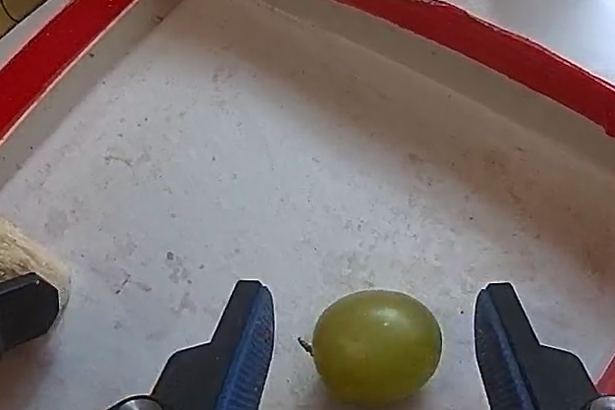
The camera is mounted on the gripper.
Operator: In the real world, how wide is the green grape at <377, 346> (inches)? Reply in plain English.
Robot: A grasp on the green grape at <377, 346> requires a jaw opening of about 1in.
